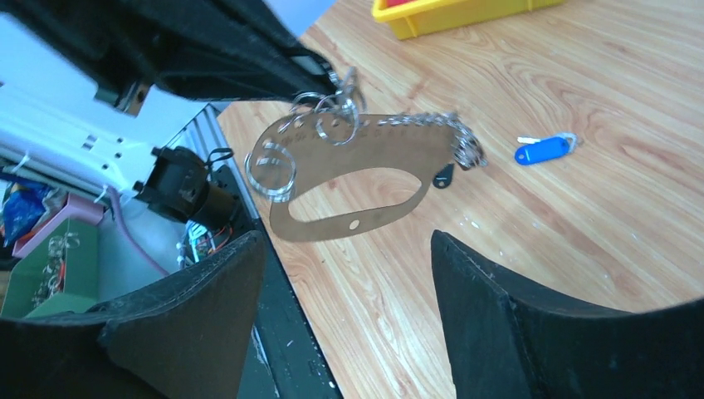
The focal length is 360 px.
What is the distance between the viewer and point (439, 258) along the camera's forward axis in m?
0.132

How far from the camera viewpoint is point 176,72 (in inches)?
6.22

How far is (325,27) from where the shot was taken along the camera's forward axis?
2.149 feet

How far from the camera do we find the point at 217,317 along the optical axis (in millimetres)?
97

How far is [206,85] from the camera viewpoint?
0.577 feet

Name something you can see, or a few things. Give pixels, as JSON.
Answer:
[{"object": "keyring", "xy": [349, 104]}]

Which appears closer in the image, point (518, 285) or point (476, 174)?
point (518, 285)

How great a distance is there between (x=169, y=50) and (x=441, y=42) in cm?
42.4

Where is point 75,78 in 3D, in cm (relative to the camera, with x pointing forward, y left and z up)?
(60.5, 46.9, 20.4)

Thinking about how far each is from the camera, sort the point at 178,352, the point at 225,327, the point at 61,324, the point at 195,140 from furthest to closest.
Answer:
the point at 195,140
the point at 225,327
the point at 178,352
the point at 61,324

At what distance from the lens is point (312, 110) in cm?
16.2

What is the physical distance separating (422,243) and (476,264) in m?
0.283

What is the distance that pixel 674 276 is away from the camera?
0.875 feet

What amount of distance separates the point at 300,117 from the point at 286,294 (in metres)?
0.325

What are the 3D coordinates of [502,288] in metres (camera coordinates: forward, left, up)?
(0.085, -0.037, -0.022)

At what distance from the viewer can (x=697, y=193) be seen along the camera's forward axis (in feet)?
0.922

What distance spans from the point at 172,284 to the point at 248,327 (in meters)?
0.045
